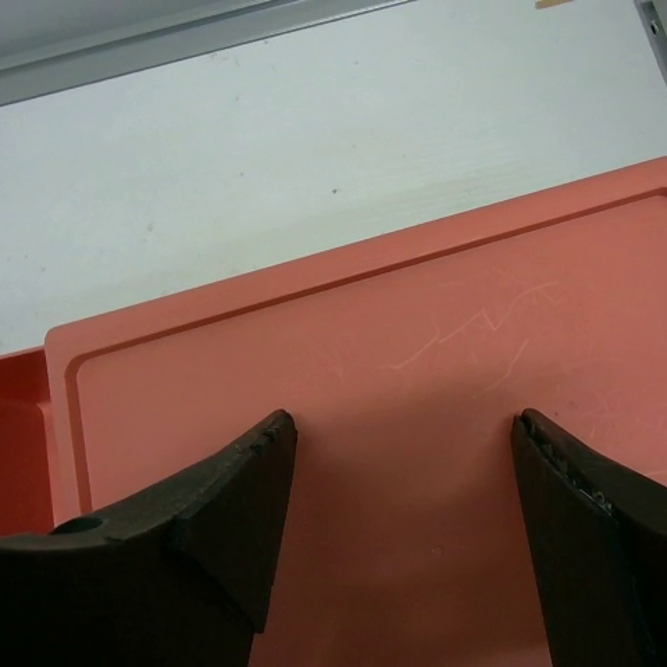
To line up with the orange tray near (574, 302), the gripper must shift right.
Along where the gripper points, the separation between its tips and the orange tray is 27 millimetres.
